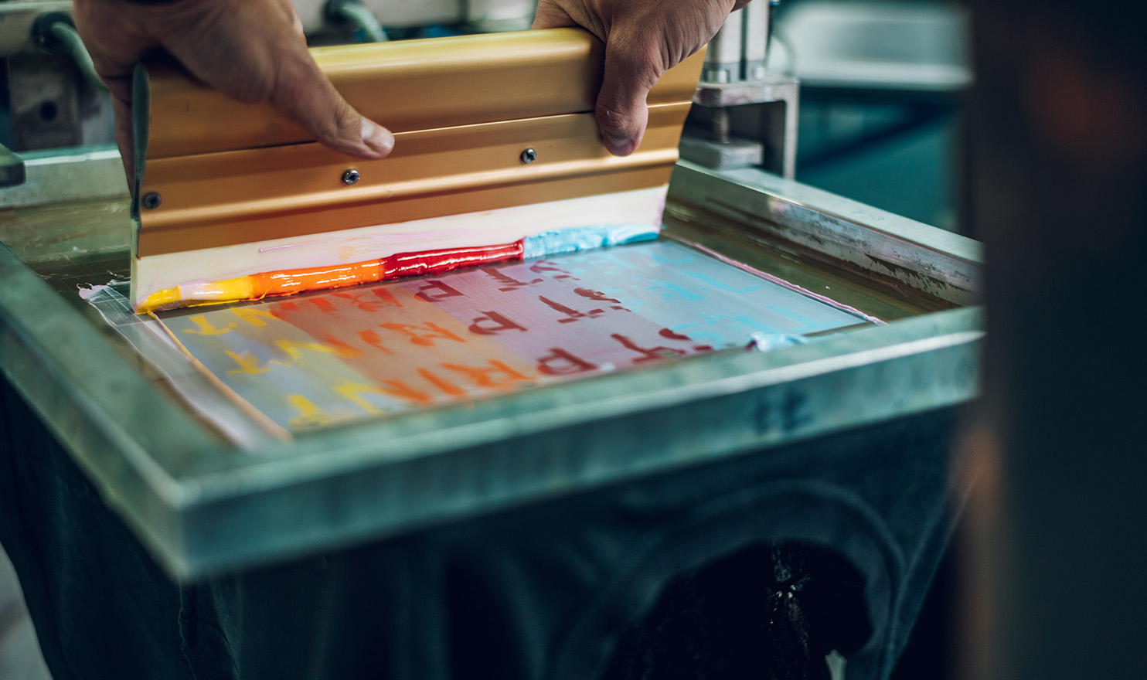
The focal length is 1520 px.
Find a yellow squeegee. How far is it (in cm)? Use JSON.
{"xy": [406, 203], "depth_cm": 95.8}
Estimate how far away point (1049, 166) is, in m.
0.45
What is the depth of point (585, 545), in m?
0.73
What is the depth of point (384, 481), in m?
0.67
